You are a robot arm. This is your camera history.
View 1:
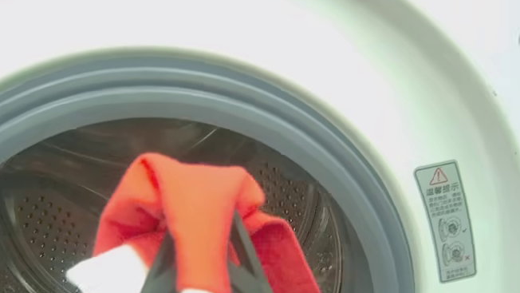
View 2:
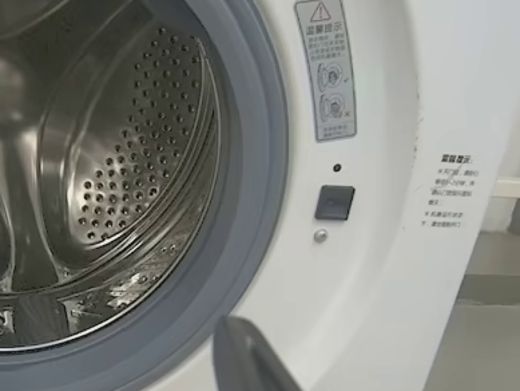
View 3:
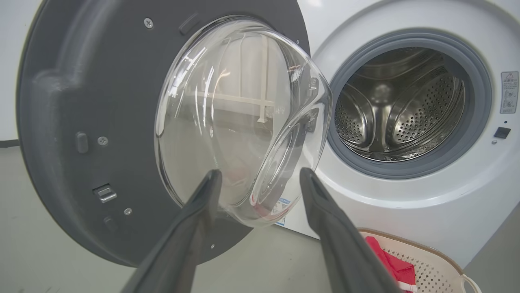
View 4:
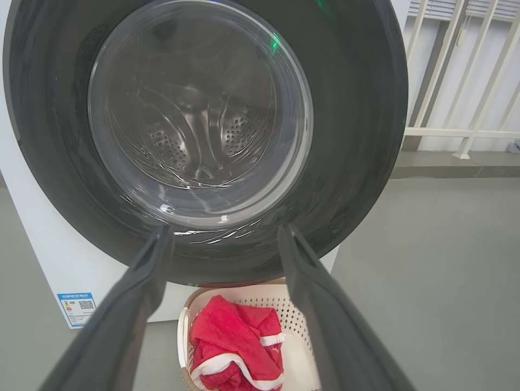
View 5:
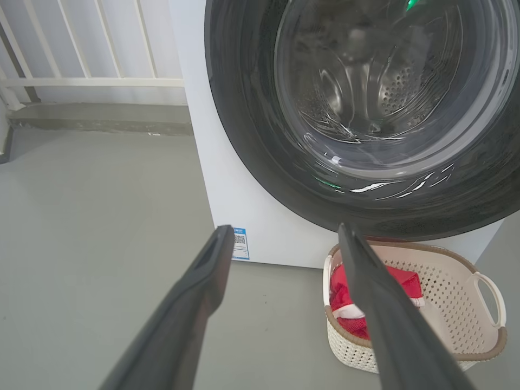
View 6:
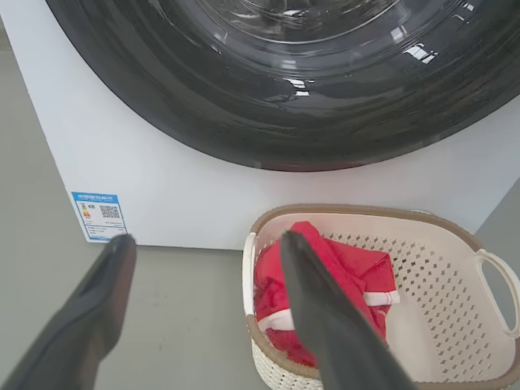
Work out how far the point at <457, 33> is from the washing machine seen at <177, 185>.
34.9cm
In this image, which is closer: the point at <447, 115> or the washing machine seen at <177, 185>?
The point at <447, 115>
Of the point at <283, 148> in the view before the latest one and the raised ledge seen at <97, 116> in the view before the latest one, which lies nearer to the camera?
The point at <283, 148> in the view before the latest one
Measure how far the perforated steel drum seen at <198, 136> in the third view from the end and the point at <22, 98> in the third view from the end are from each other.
24.0cm
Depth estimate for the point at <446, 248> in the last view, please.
50.7cm
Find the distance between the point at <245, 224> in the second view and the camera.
41.3cm
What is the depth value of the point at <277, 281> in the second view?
44.0cm
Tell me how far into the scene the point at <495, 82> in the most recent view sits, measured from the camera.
34.8cm
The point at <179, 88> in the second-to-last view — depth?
121.4cm
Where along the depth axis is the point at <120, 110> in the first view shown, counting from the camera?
19.0cm
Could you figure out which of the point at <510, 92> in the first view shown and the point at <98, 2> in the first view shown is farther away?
The point at <510, 92> in the first view shown
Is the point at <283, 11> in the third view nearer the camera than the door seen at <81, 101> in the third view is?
No
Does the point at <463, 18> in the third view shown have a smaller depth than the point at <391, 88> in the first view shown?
No
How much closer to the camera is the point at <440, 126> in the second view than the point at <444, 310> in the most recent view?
9.5cm
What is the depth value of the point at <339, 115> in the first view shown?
22.1cm
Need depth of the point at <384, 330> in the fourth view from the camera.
64.9cm
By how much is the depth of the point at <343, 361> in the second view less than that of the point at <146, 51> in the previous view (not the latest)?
61.6cm
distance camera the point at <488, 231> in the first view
26.0cm
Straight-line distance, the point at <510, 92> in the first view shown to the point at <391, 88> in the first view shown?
6.1cm
